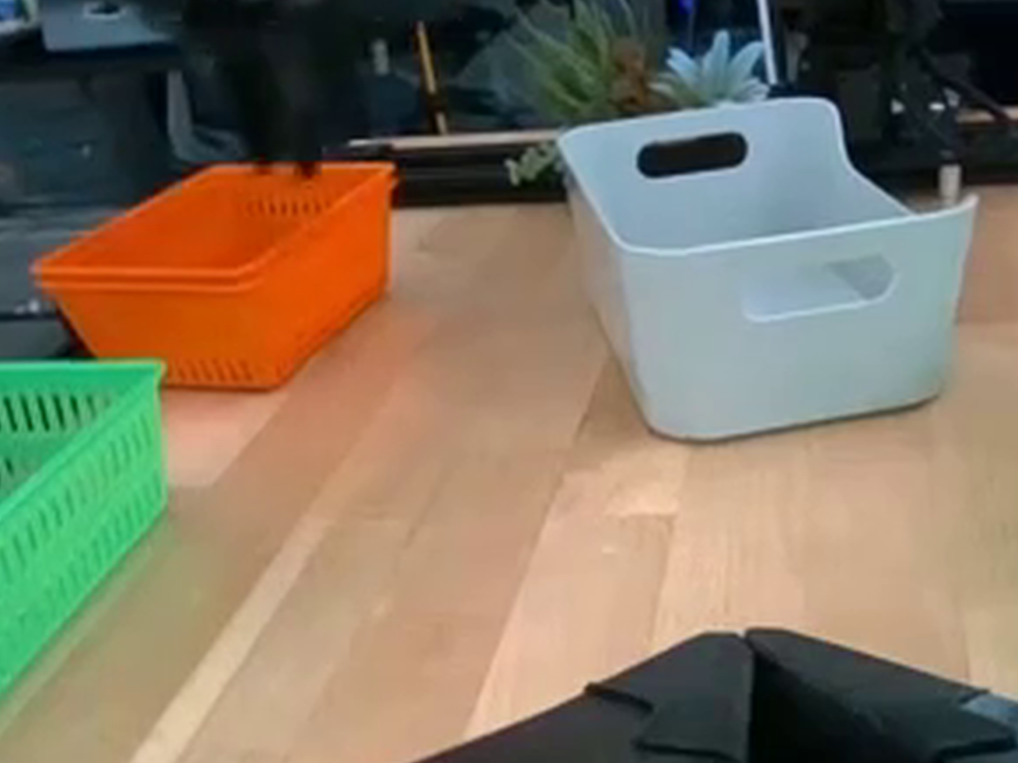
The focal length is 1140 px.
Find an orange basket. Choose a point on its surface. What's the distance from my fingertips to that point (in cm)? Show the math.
Where the fingertips would meet: at (744, 694), depth: about 11.0 cm
Orange basket: at (215, 320), depth: about 51.4 cm
Ahead = object depth - fingertip depth = 51.4 - 11.0 = 40.4 cm
Right of the fingertips: about -20.3 cm
Down from the fingertips: about -9.9 cm
Distance = sqrt(ahead^2 + right^2 + down^2) = sqrt(40.4^2 + (-20.3)^2 + (-9.9)^2) = 46.3 cm
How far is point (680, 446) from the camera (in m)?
0.46
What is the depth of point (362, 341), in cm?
58.0
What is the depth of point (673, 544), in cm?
40.1
